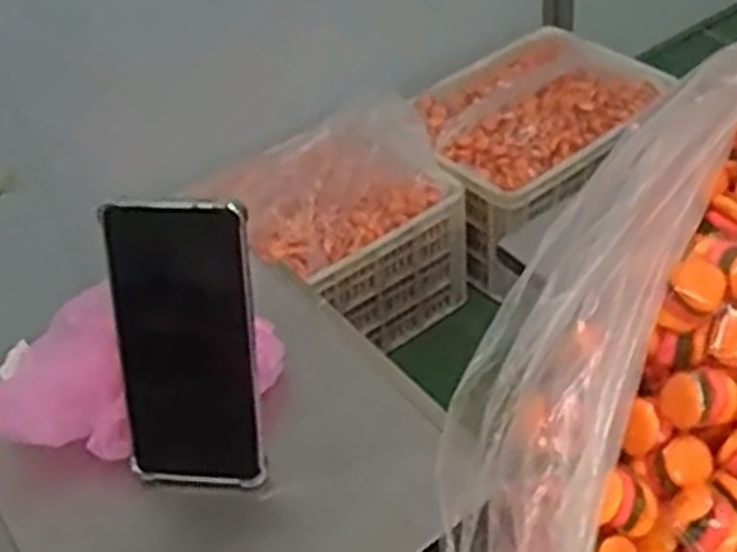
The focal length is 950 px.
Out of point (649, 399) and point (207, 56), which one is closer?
point (649, 399)

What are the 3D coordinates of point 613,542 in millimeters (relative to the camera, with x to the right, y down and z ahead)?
(115, 125, 450)

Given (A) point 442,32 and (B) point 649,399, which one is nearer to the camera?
(B) point 649,399

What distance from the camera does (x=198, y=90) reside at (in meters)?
1.729

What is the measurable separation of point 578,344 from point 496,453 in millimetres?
71

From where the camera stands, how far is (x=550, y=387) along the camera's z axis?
492 millimetres

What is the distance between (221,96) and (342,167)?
1.199 ft

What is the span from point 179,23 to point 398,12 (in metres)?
0.503

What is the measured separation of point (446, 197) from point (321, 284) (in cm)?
25.4

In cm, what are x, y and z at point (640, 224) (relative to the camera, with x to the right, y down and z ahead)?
(14.4, -2.8, 50.1)

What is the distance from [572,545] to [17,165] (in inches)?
52.93

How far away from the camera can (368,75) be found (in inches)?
76.93

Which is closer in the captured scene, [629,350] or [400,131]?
[629,350]

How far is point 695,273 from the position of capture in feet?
1.543

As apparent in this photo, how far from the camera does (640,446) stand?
0.487 meters

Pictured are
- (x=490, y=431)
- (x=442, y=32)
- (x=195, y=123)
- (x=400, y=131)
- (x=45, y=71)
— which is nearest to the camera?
(x=490, y=431)

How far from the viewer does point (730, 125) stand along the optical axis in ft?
1.642

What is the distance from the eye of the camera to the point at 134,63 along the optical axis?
5.215 ft

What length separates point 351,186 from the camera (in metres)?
1.533

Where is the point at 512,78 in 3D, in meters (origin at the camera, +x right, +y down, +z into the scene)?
(0.270, -0.369, 1.758)

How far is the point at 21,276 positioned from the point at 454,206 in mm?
787

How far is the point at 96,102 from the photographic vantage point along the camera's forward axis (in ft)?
5.210

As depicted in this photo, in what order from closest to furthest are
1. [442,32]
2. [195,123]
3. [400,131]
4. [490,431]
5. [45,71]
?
[490,431]
[45,71]
[400,131]
[195,123]
[442,32]
